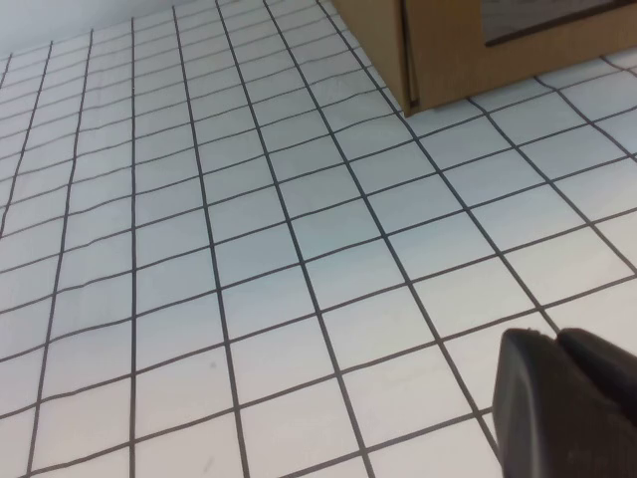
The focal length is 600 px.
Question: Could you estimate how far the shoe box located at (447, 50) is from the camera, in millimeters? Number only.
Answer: 380

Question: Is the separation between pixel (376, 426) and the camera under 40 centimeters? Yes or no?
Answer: Yes.

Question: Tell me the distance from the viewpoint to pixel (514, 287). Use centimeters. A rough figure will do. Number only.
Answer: 29

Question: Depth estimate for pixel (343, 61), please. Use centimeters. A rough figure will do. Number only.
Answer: 49

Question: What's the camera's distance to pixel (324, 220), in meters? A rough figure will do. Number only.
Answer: 0.35

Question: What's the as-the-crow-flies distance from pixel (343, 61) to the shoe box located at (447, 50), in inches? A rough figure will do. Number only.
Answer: 5

